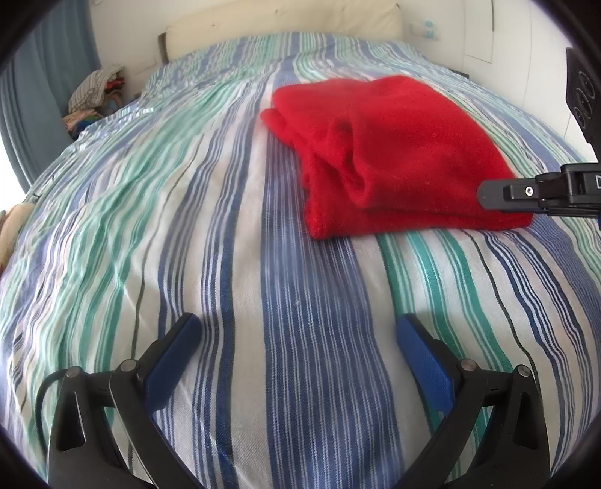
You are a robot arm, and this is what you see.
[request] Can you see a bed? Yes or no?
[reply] Yes
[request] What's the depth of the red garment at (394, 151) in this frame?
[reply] 11.3 cm
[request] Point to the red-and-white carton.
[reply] There isn't a red-and-white carton in this view.
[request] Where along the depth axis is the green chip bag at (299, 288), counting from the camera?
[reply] I can't spot any green chip bag.
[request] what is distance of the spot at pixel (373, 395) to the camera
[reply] 7.5 cm
